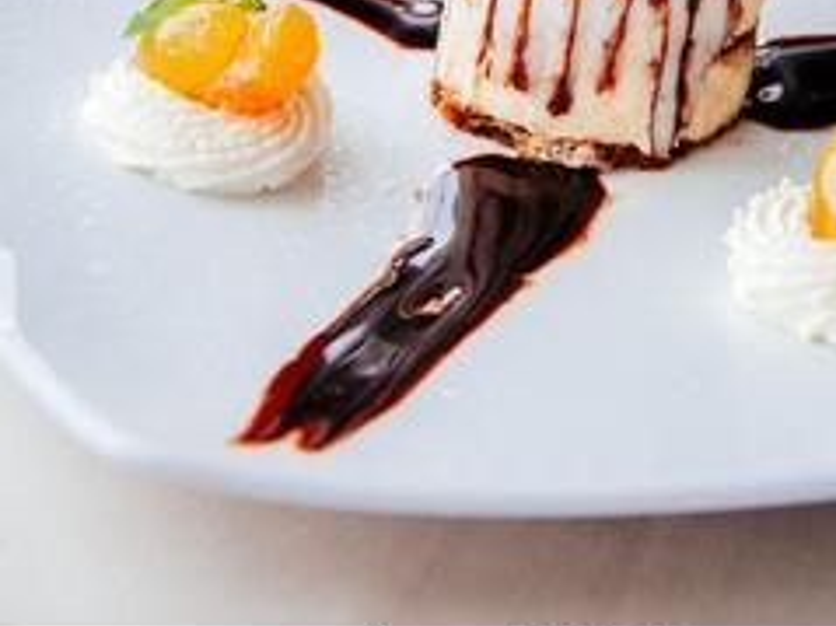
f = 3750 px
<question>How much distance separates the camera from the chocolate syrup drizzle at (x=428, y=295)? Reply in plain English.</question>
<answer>I'd say 61.6 centimetres.</answer>
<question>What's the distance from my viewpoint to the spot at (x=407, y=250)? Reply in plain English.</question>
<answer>Somewhere near 63.1 centimetres.</answer>
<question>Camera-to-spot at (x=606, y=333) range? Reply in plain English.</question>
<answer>About 60.9 centimetres.</answer>
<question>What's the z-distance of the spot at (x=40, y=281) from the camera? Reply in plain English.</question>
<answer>Roughly 60.4 centimetres.</answer>
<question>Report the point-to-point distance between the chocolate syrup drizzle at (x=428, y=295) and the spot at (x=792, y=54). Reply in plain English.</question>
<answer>Best guess: 12.1 centimetres.</answer>
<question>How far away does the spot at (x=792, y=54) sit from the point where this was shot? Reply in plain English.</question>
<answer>I'd estimate 71.1 centimetres.</answer>
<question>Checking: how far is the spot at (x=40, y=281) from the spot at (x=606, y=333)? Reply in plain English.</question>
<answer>Roughly 9.2 centimetres.</answer>
